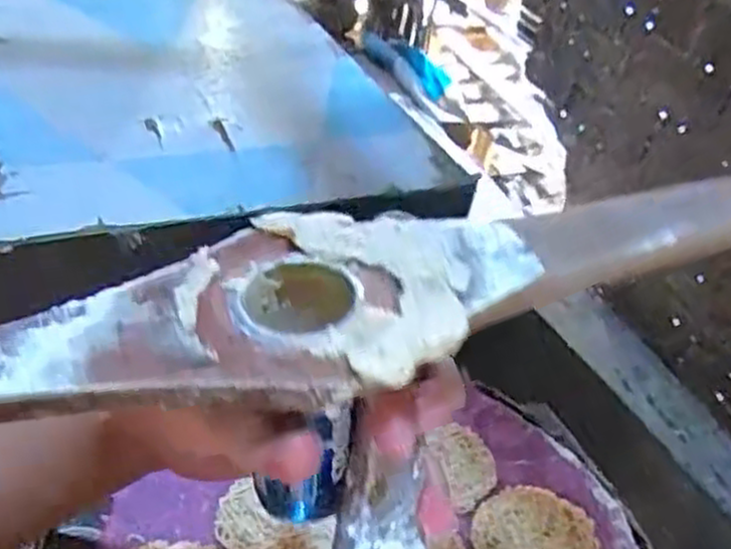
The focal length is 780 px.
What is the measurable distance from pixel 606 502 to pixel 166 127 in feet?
1.83

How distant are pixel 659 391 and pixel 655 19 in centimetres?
37.5

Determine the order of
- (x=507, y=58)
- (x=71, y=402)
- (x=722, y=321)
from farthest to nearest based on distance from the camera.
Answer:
1. (x=507, y=58)
2. (x=722, y=321)
3. (x=71, y=402)

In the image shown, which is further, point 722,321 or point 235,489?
point 722,321

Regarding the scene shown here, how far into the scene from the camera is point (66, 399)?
20.1 centimetres

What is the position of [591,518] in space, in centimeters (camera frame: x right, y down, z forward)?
(15.0, 16.4, 53.9)

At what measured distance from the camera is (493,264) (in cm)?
24.8

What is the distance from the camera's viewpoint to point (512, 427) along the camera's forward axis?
59.0 cm

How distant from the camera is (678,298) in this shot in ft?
2.83

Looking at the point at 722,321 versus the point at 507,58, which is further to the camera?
the point at 507,58

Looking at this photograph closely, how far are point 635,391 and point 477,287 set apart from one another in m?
0.64

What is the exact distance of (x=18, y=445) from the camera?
11.08 inches

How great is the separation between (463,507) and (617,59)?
1.927ft

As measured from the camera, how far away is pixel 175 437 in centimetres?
27.2

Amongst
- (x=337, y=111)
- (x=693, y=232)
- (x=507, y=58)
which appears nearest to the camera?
(x=693, y=232)

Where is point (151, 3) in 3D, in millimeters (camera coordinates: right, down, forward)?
(-295, -371, 1077)

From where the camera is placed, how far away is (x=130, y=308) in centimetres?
22.5

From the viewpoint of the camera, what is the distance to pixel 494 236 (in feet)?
0.85

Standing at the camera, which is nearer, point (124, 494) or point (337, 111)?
point (124, 494)

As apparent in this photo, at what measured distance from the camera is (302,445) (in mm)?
217

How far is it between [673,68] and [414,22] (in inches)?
23.06

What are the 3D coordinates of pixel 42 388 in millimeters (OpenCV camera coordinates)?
(-86, 30, 198)

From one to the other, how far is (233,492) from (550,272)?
32.4 cm
